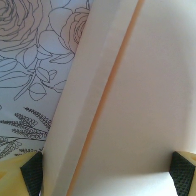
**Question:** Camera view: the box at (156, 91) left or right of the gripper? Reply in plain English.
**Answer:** Compared with the jaws, the box at (156, 91) is off to the right.

